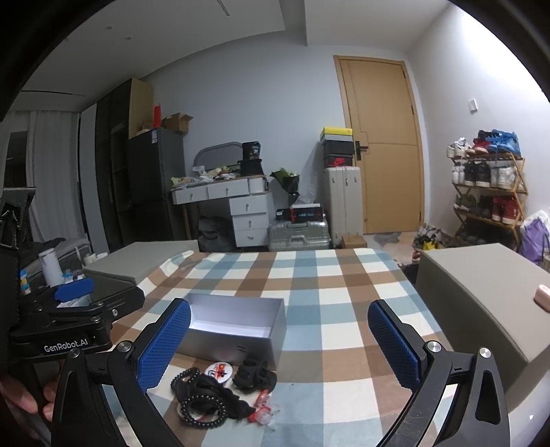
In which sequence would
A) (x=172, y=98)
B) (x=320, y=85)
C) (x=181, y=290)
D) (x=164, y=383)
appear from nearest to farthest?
(x=164, y=383), (x=181, y=290), (x=320, y=85), (x=172, y=98)

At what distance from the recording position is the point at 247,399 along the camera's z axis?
0.21 m

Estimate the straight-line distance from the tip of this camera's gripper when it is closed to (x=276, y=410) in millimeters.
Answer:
174

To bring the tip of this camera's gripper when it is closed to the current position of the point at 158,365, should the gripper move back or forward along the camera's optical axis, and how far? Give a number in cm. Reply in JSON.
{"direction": "back", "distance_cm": 6.3}

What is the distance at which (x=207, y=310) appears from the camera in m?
0.36

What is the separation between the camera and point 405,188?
2061mm

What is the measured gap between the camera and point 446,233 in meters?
1.70

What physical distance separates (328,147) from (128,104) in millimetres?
2412

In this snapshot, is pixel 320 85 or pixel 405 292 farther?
pixel 320 85

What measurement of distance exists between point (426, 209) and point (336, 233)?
1306 mm

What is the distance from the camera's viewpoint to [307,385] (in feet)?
0.73

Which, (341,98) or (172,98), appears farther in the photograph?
(172,98)

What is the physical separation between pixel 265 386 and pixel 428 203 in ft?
8.54

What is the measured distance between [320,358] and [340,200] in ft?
5.17

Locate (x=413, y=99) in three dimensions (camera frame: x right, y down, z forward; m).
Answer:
(1.548, -1.629, 1.713)

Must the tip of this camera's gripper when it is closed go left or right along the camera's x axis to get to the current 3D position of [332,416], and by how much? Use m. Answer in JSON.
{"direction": "right", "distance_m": 0.058}

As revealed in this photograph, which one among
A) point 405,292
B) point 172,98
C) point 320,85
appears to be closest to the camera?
point 405,292

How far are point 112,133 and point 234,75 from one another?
5.589ft

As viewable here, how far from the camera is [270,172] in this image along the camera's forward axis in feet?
7.21

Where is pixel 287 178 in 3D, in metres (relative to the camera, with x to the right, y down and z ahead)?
(0.070, -0.569, 1.950)

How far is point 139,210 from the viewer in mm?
1991

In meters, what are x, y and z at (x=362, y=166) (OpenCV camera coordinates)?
(0.886, -0.775, 2.073)

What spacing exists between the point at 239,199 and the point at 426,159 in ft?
6.98

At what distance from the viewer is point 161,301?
0.45 meters

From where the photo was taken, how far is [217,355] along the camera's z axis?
270 millimetres

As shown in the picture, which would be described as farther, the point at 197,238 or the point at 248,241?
the point at 197,238

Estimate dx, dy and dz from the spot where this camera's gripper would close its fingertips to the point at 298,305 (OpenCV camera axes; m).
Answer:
(0.035, 0.097, 0.283)
